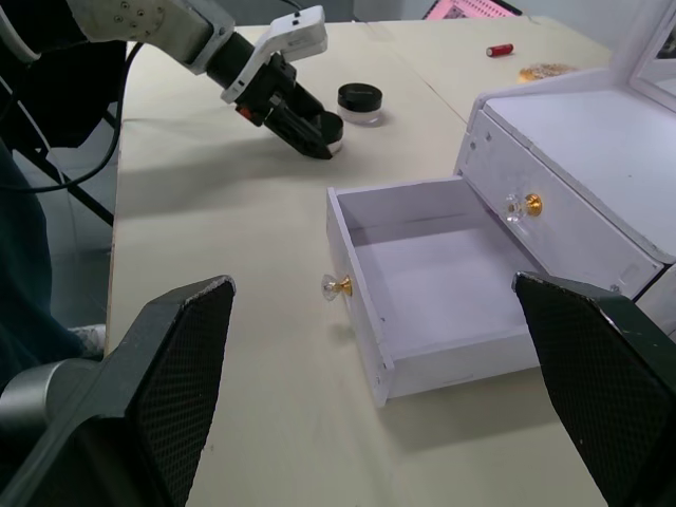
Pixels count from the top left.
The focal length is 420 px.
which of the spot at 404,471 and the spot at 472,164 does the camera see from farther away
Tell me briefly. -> The farther one is the spot at 472,164.
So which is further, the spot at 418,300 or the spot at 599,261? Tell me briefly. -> The more distant is the spot at 418,300.
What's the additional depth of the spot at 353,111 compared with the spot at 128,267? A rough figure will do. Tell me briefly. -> 16 centimetres, approximately.
